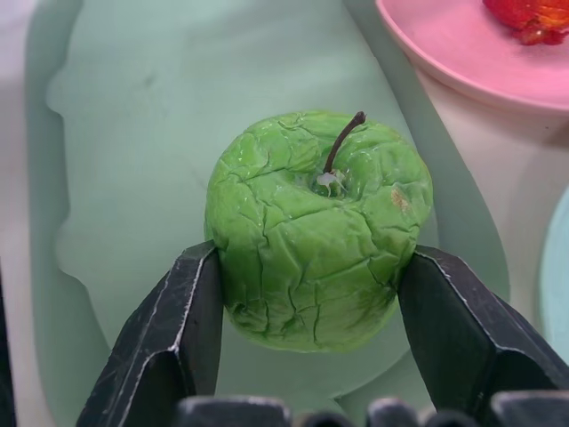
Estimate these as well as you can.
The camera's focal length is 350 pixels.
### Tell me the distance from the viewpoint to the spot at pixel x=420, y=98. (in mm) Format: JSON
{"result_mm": 178}

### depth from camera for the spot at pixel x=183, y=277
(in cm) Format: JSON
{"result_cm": 7.4}

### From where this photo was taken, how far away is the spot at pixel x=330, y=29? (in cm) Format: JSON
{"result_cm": 19.8}

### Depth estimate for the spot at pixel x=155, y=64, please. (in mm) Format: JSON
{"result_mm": 202}

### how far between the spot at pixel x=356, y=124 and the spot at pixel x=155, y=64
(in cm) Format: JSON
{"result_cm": 15.6}

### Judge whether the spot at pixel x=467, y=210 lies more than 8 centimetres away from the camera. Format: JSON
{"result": true}

